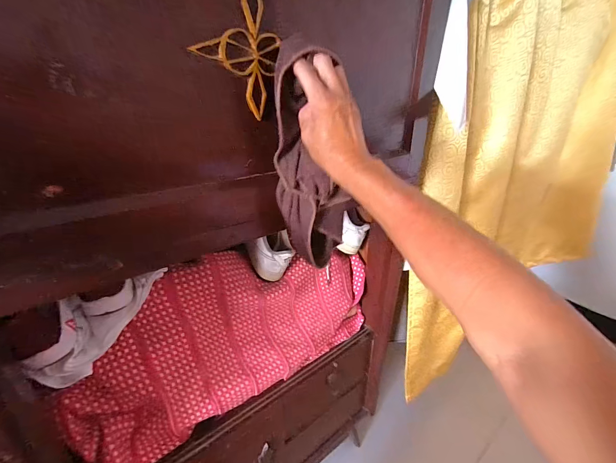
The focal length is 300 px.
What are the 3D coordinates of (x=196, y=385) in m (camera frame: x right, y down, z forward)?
(-0.206, 0.285, 0.555)

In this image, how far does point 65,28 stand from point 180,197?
0.270m

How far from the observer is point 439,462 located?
978 mm

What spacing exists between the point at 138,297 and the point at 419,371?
90.6 cm

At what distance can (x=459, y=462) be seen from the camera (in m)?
0.954

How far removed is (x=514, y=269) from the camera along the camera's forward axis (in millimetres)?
222

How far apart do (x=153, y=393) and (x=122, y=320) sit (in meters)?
0.133

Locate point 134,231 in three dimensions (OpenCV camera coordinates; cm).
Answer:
(-28.5, 0.0, 49.3)

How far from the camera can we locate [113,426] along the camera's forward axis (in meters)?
0.508

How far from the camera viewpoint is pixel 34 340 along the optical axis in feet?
1.220

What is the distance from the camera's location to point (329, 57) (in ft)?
1.080

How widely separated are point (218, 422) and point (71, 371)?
29.3 cm

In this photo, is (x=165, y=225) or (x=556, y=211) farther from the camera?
(x=556, y=211)

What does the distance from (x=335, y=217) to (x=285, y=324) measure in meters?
0.367

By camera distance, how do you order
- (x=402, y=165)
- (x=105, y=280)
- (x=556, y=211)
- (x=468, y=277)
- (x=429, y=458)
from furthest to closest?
(x=556, y=211)
(x=429, y=458)
(x=402, y=165)
(x=105, y=280)
(x=468, y=277)

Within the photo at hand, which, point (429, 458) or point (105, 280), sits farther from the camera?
point (429, 458)

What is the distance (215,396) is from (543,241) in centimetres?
140.9

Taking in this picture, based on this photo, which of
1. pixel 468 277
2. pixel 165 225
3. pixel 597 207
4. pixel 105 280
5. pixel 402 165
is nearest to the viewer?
pixel 468 277

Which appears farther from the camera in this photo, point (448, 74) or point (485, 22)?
point (485, 22)

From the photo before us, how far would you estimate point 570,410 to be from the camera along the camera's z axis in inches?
6.47

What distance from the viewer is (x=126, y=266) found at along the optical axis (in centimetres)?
48.6

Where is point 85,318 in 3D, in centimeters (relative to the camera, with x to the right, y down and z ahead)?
(-35.2, 13.8, 47.5)

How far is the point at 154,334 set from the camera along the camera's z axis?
52.7 cm
